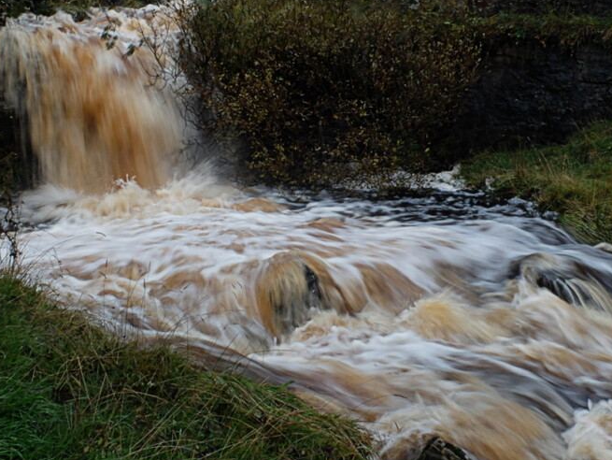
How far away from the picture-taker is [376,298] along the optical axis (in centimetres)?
508

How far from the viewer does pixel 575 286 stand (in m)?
5.18

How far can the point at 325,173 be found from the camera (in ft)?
29.8

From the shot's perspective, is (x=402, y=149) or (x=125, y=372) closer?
(x=125, y=372)

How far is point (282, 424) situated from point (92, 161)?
6.92 metres

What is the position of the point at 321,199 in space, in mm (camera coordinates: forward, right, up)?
(8672, 234, 434)

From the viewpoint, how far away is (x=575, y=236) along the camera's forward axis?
6.72 meters

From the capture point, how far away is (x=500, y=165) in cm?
947

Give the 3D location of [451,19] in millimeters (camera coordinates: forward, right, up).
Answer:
(10275, 2506, 3621)

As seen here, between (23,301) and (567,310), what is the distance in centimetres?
389

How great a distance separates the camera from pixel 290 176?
9139 mm

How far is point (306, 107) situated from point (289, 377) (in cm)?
621

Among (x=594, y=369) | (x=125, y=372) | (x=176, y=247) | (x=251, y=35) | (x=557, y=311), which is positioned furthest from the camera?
(x=251, y=35)

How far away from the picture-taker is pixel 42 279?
4.65m

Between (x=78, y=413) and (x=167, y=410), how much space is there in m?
0.38

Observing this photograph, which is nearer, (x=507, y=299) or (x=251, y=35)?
(x=507, y=299)

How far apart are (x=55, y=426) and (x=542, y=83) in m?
9.76

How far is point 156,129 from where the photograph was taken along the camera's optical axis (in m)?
9.31

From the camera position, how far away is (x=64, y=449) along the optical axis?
2.32 m

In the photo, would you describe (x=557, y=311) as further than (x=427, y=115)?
No

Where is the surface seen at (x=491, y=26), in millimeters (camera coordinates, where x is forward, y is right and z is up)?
(10189, 3166, 3479)

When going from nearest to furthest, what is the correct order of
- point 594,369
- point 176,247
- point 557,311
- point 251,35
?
point 594,369
point 557,311
point 176,247
point 251,35

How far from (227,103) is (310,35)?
1.59 meters
